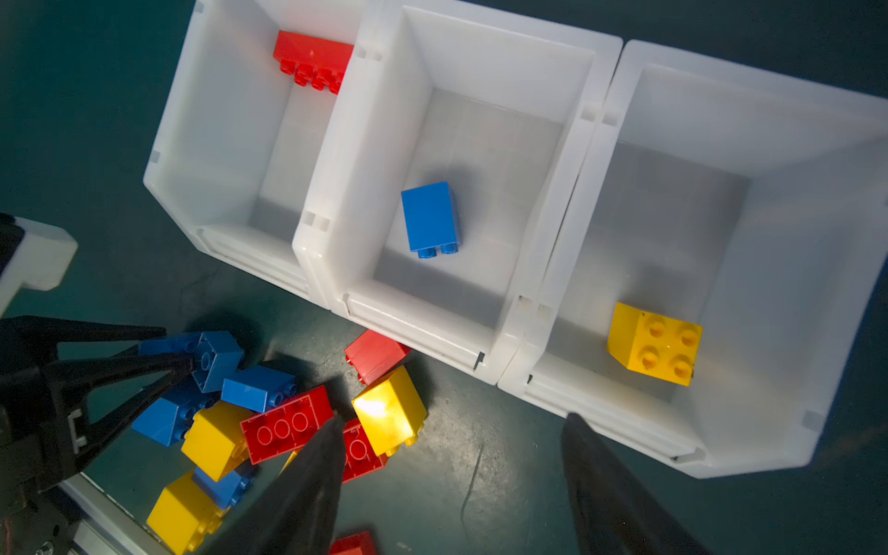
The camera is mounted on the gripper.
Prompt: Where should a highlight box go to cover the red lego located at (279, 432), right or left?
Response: left

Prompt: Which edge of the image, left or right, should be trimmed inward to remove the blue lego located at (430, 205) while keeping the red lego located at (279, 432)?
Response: right

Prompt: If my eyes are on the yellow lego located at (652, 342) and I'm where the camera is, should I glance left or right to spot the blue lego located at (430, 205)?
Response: left

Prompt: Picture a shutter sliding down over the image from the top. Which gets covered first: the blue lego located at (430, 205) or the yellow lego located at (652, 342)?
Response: the blue lego

